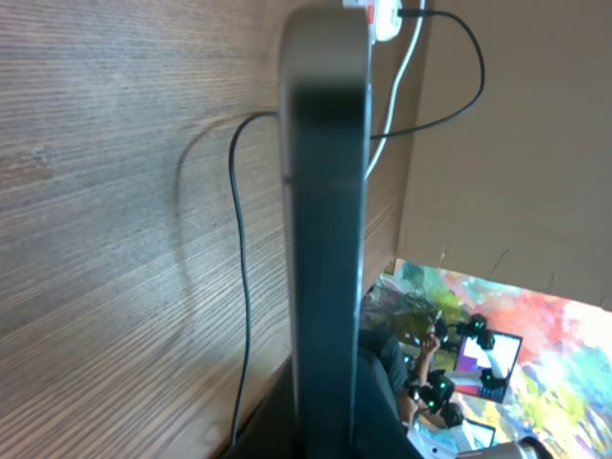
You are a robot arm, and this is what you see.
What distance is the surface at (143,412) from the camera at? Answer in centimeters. 32.8cm.
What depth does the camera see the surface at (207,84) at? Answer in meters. 0.303m.
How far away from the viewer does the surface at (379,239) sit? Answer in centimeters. 82.1cm.
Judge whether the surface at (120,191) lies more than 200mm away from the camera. Yes.
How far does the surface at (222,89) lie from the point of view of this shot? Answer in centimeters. 31.8cm.
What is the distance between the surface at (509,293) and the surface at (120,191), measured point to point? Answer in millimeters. 2333mm.
